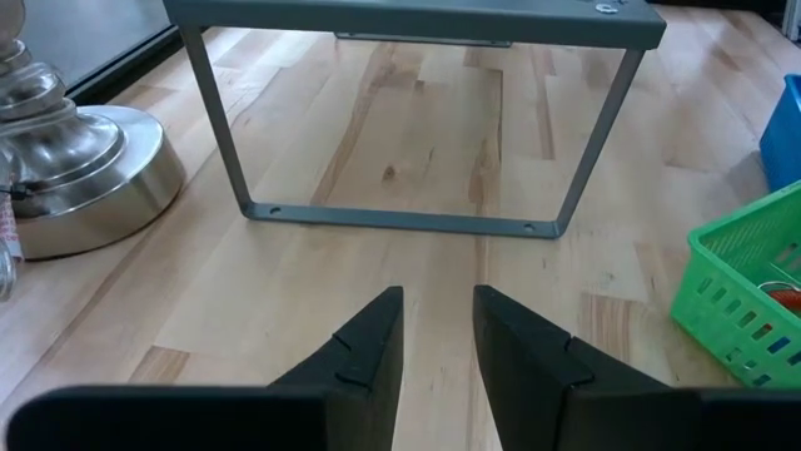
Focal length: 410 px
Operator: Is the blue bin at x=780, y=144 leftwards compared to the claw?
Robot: No
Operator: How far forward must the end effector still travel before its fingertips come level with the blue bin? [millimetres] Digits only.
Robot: 210
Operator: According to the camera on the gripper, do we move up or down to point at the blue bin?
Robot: up
